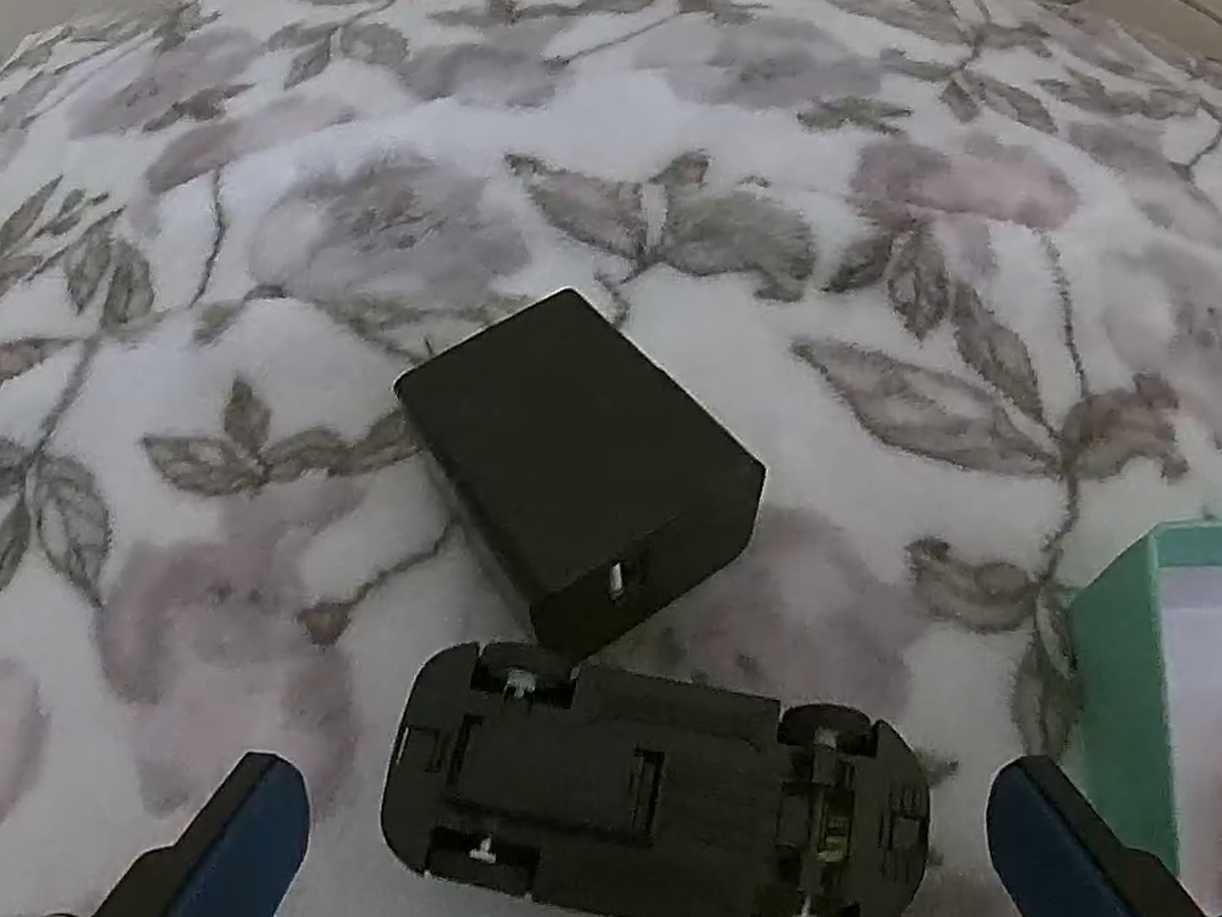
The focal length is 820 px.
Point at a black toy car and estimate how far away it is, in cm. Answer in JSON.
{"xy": [654, 815], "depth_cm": 10.4}
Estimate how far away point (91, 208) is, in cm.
19.8
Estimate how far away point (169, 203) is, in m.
0.19
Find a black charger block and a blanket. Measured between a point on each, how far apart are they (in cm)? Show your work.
Black charger block: at (580, 467), depth ≈ 12.4 cm
Blanket: at (111, 440), depth ≈ 15.7 cm
Offset across the image ≈ 11.1 cm
Depth offset = 15.7 - 12.4 = 3.3 cm
Total distance = sqrt(offset across the image^2 + depth offset^2) = sqrt(11.1^2 + 3.3^2) = 11.6 cm
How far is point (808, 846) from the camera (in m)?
0.10
